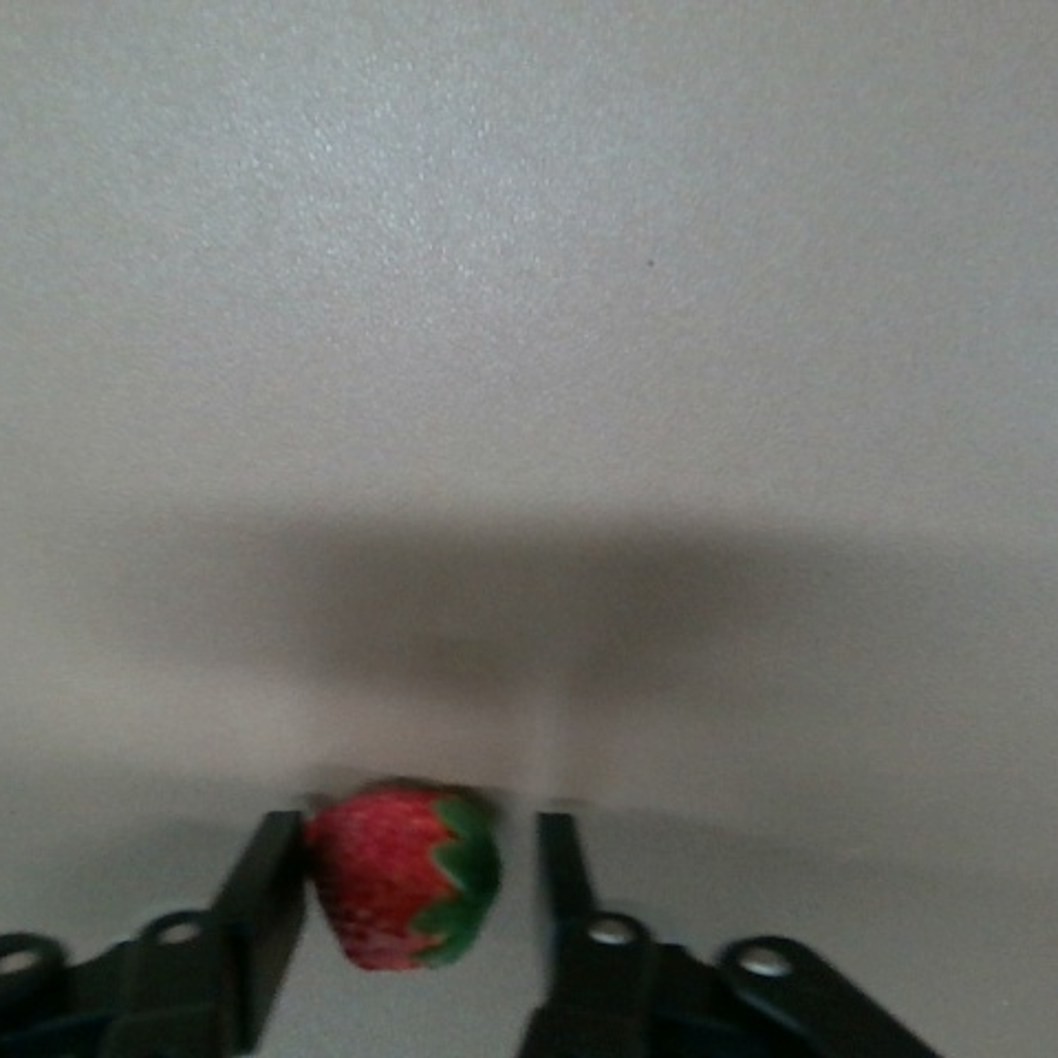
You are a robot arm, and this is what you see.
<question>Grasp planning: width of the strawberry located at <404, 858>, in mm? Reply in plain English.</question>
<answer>The span of the strawberry located at <404, 858> from edge to edge is 33 millimetres.</answer>
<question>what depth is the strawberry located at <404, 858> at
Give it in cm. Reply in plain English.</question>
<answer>The strawberry located at <404, 858> has a depth from the camera of 14.9 centimetres.</answer>
